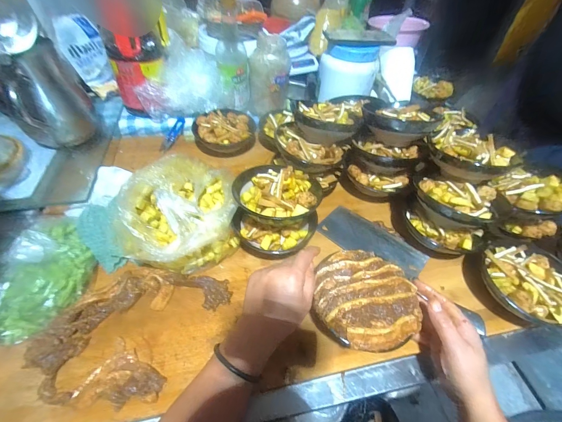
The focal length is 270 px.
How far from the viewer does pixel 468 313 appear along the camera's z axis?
36.2 centimetres

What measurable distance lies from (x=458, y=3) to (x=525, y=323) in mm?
1847

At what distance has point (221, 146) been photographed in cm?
57.7

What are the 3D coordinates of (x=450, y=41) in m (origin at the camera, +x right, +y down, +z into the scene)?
(0.989, -0.989, 1.604)

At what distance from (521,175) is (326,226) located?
0.34m

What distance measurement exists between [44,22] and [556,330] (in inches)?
40.04

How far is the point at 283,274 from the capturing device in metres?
0.29

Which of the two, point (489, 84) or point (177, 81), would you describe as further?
point (489, 84)

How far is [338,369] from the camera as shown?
13.02 inches

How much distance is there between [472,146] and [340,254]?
256mm

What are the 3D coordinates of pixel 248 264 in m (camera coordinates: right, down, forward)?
(-0.052, 0.084, 0.430)

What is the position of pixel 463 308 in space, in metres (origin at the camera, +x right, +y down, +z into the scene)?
(0.244, 0.130, 0.367)

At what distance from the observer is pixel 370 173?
1.687 ft

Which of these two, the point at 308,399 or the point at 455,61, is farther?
the point at 455,61

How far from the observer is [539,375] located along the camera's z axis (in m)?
1.04

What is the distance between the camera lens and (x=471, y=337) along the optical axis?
0.945ft

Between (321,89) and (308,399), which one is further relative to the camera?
(321,89)

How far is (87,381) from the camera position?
30.4 cm

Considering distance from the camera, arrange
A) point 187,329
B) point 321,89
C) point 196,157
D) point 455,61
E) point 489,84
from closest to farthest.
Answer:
1. point 187,329
2. point 196,157
3. point 321,89
4. point 489,84
5. point 455,61

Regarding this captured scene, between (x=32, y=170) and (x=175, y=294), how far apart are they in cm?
35.2

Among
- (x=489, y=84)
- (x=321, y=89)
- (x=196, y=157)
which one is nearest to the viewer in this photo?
(x=196, y=157)

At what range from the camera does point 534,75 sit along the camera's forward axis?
0.78m

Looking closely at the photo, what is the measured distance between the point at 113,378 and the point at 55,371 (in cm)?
6.7
